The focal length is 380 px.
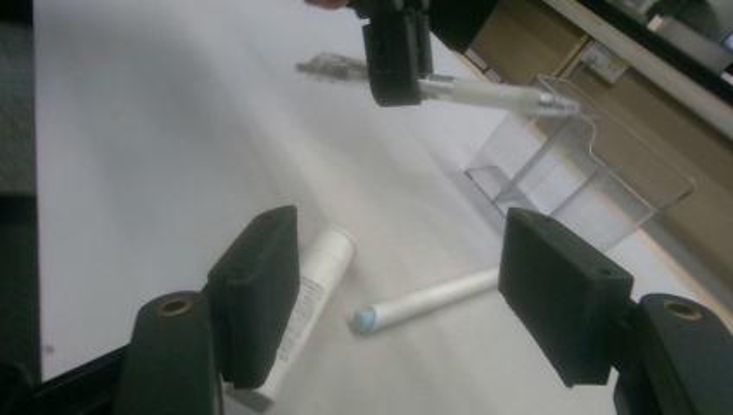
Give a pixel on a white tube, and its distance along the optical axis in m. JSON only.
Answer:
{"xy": [315, 282], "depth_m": 0.171}

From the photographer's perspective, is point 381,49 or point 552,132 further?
point 552,132

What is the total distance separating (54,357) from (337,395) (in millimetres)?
108

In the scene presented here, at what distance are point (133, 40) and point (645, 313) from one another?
33.2 cm

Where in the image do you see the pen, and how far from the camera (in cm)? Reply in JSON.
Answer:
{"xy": [491, 90], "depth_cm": 18.0}

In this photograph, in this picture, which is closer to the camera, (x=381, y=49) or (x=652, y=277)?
(x=381, y=49)

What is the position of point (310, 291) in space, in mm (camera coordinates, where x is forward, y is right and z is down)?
(168, -25, 37)

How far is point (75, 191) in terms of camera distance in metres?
0.18

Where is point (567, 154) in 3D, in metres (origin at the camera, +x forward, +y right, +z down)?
(0.273, 0.148, -0.039)

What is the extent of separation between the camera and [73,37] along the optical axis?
24.8 cm

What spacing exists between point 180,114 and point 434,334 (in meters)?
0.21

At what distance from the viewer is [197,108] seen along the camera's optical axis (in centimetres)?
25.3

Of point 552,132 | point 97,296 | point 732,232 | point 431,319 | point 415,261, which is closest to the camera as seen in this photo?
point 97,296

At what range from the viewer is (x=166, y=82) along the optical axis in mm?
257

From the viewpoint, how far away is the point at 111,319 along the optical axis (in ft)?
0.48

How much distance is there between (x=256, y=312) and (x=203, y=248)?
0.13 metres

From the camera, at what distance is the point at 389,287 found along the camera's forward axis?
219mm

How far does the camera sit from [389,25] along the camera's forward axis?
16.9 cm

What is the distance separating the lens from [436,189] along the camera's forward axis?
0.31m
